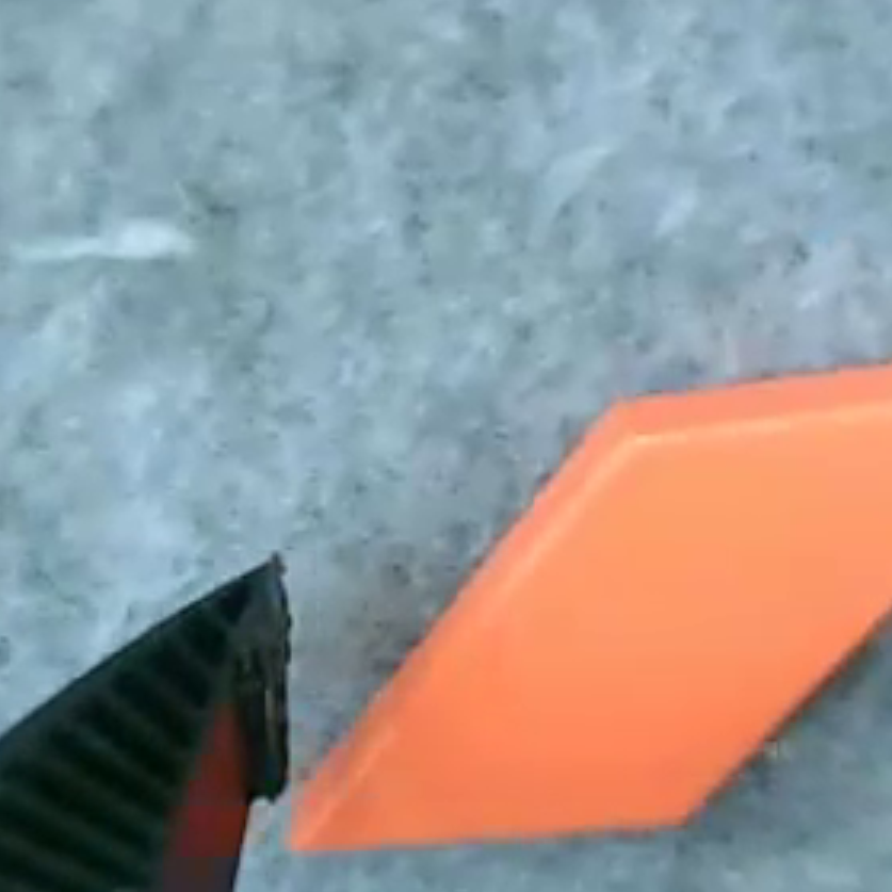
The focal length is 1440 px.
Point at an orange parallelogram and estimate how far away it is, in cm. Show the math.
Pixel: (727, 538)
Opposite edges: (560, 472), (798, 704)
Size in pixels = sqrt((798 - 560)**2 + (704 - 472)**2) = 332 px
Physical size ~ 2.6 cm
Distance = focal length * physical size / size in pixels = 1440 * 2.6 / 332 = 11.3 cm
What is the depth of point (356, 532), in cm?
12.2
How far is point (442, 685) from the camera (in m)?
0.116
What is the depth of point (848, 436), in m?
0.104
